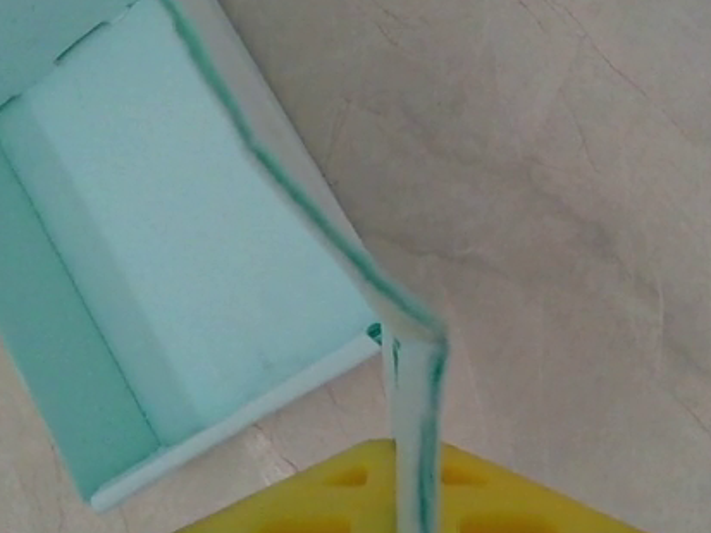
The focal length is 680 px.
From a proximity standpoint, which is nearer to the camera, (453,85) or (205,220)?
(453,85)

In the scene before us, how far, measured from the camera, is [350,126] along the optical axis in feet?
0.720

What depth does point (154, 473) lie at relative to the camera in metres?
0.217

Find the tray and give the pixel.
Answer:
[147, 227]

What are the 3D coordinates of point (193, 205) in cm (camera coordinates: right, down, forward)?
(-5.4, -2.1, 23.0)

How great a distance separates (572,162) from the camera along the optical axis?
0.650 ft

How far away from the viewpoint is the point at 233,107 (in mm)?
221

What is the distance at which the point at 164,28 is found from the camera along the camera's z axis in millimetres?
231

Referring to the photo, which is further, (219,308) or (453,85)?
(219,308)

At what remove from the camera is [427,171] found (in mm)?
212

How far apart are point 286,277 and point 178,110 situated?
0.068m

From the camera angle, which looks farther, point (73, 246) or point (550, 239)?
point (73, 246)

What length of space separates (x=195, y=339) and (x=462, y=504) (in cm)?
17.3

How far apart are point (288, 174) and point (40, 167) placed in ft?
0.309

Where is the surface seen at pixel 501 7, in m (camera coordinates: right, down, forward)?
(0.045, -0.080, 0.203)

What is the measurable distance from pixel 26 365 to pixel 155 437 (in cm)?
4.9

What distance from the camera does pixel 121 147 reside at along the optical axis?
23.6 cm

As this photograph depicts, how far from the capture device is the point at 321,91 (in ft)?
0.729
